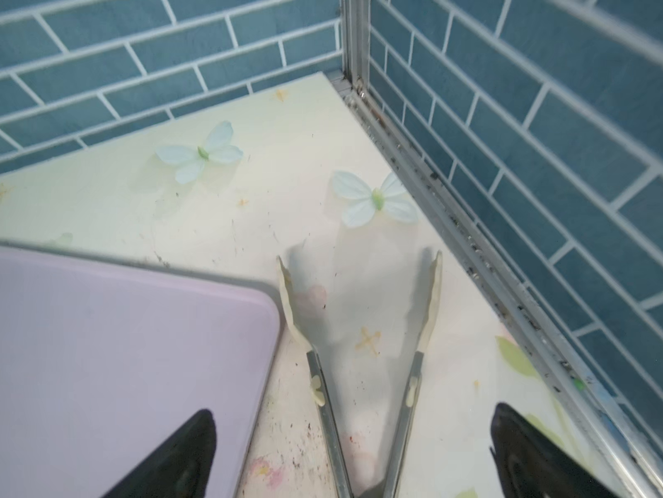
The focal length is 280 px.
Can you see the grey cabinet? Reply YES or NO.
NO
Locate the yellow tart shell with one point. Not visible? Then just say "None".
None
